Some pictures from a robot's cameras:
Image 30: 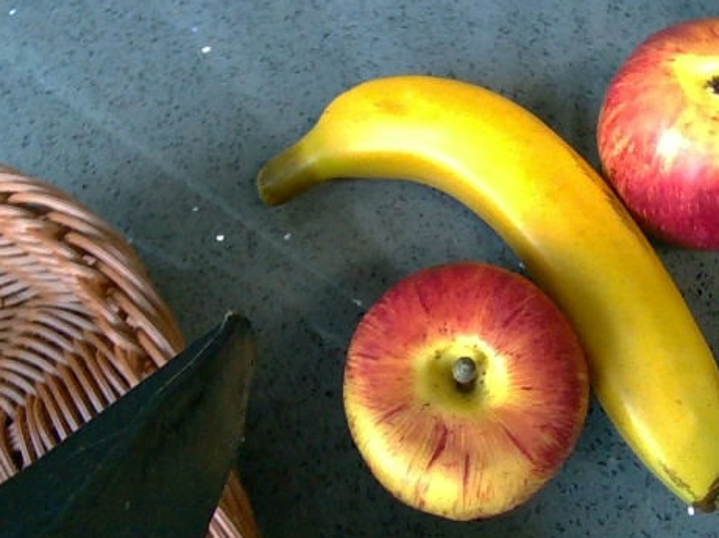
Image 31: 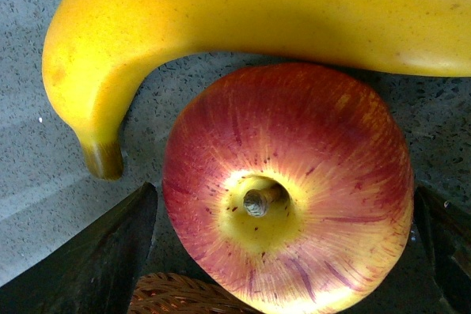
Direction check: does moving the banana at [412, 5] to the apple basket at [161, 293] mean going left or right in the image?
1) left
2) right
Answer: 1)
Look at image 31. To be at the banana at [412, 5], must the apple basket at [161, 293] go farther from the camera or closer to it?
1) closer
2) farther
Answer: 1)
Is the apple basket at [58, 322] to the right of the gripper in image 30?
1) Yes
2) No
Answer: 2)
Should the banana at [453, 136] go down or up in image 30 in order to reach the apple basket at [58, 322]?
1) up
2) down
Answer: 2)
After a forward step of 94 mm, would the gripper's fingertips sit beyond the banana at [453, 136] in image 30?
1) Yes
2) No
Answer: 2)
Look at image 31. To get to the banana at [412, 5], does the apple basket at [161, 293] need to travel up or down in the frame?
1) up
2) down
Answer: 1)
